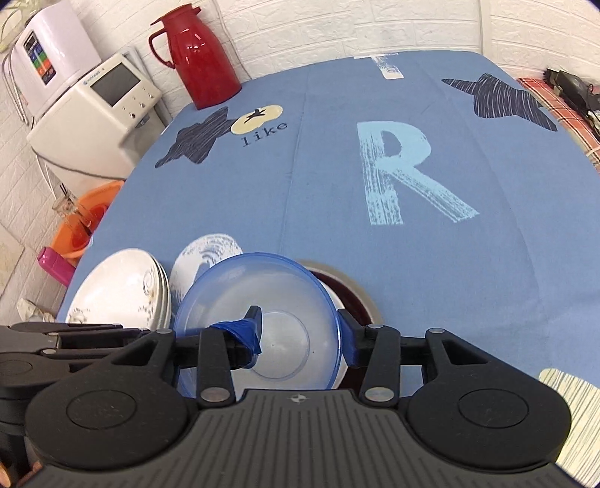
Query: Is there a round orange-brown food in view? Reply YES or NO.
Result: NO
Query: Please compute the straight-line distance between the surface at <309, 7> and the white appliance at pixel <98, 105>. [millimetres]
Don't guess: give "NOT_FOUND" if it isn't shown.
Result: 591 millimetres
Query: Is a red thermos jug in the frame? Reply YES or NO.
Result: YES
